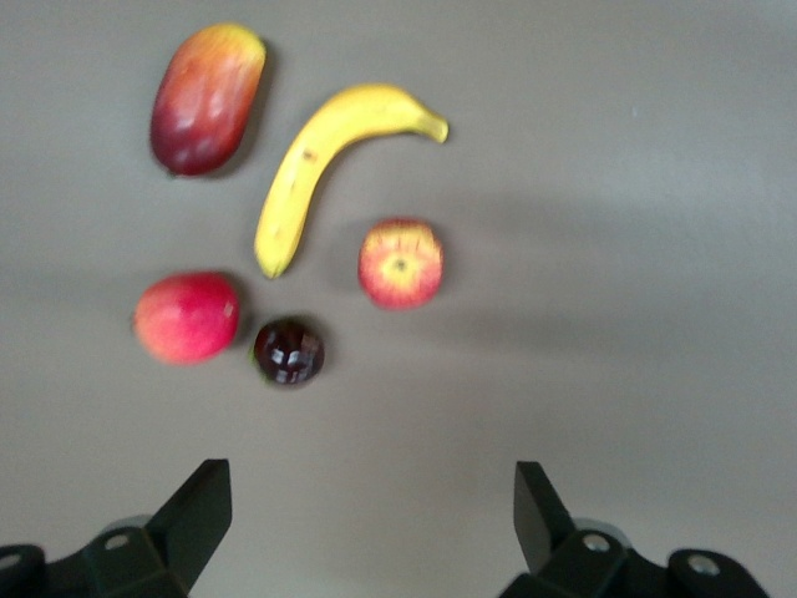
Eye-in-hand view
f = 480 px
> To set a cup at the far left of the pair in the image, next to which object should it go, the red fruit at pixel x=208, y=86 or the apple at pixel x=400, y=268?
The red fruit.
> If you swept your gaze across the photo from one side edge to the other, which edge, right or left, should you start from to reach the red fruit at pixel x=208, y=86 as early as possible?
Left.
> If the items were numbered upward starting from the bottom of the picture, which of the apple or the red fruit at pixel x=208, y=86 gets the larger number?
The red fruit.
